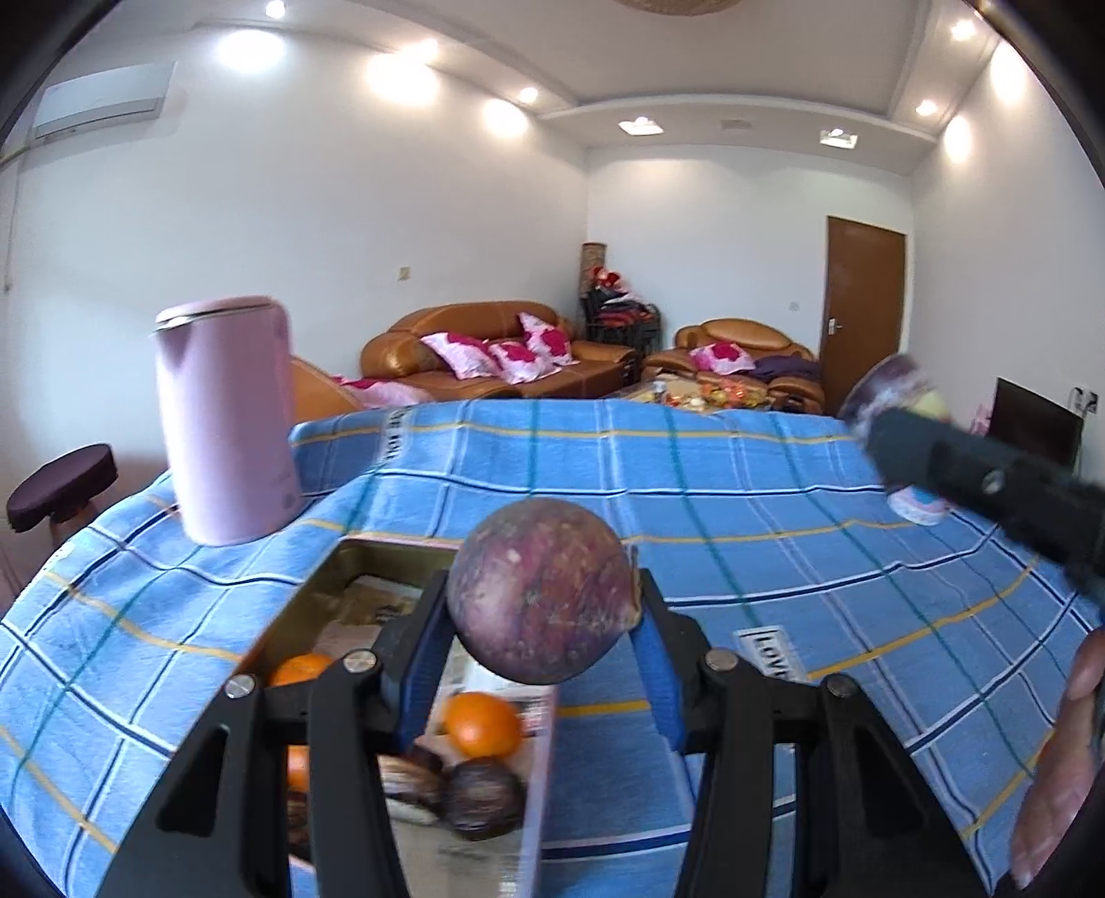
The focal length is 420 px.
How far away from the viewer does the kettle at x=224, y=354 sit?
26.2 centimetres

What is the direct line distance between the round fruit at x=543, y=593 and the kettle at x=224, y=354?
33.2 centimetres

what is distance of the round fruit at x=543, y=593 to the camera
9.0 centimetres

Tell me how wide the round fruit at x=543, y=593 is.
4.5 centimetres

